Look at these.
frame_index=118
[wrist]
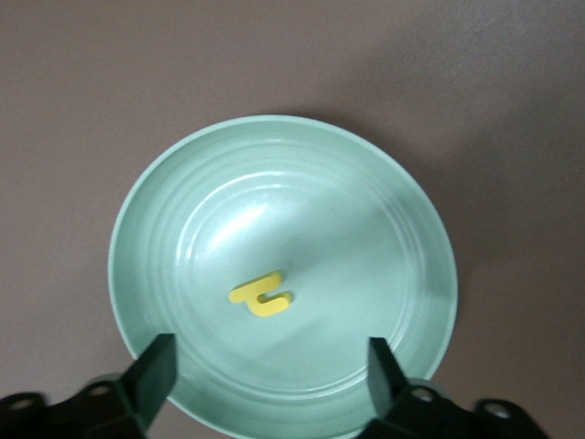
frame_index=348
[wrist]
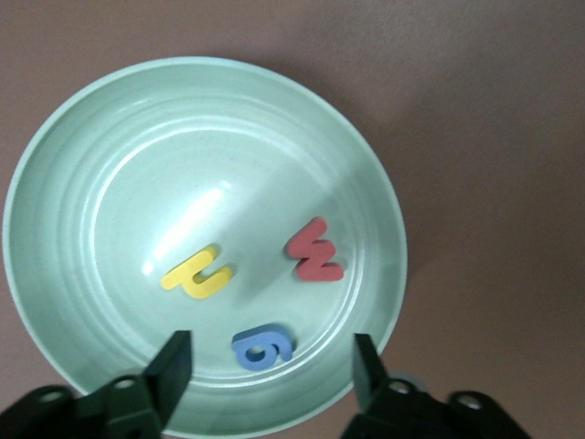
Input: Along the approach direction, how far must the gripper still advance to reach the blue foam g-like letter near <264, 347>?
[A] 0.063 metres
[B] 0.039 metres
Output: [B]
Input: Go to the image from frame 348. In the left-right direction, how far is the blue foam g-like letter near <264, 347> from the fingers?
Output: Left 0.007 metres.
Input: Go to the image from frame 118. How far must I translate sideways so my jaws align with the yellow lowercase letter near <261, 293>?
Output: Left 0.011 metres.
